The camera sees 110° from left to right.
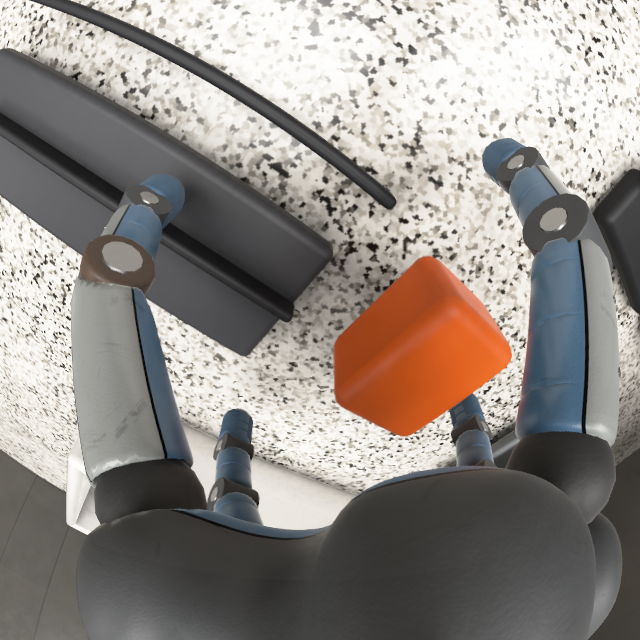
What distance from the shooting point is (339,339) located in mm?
176

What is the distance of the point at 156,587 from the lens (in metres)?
0.03

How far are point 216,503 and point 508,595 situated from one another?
0.511ft

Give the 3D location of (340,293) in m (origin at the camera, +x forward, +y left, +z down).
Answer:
(0.223, -0.014, -0.018)

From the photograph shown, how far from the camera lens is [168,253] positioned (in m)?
0.18

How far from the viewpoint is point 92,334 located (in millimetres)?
60

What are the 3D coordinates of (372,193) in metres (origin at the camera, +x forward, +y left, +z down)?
(0.142, -0.024, -0.057)

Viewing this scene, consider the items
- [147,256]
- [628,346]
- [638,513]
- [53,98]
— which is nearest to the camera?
[147,256]

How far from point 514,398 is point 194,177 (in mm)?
328

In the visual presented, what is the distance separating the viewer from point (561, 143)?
15.2 cm

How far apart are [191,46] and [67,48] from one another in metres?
0.10

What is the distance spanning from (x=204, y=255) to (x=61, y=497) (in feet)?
6.93

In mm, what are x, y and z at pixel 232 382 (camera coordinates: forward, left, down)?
(276, 75, 54)

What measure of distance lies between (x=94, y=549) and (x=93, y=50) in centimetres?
24.5

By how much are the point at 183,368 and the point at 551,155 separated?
1.062ft

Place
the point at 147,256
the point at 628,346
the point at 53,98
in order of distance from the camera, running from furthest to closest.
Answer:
the point at 628,346 > the point at 53,98 > the point at 147,256

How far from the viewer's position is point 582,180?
164 millimetres

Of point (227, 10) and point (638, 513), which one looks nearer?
point (227, 10)

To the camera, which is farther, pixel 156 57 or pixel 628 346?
pixel 628 346

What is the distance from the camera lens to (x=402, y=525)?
0.090 ft

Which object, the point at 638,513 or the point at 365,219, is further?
the point at 638,513

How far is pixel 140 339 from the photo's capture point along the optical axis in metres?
0.07

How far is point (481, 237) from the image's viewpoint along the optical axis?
0.20m
